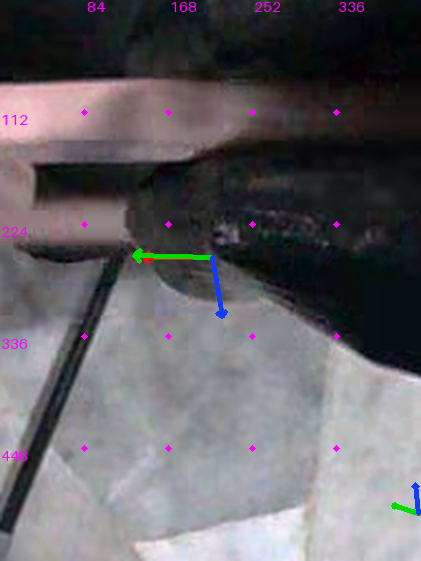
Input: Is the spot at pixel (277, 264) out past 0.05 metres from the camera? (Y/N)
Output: Y
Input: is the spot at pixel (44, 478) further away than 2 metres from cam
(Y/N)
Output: N
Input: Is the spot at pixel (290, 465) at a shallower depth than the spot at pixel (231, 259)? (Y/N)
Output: N
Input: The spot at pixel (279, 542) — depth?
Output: approximately 0.766 metres
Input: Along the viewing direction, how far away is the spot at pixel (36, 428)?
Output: approximately 0.849 metres
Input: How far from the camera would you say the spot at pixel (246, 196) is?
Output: approximately 0.068 metres
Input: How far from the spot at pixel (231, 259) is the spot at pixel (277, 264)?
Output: approximately 0.004 metres
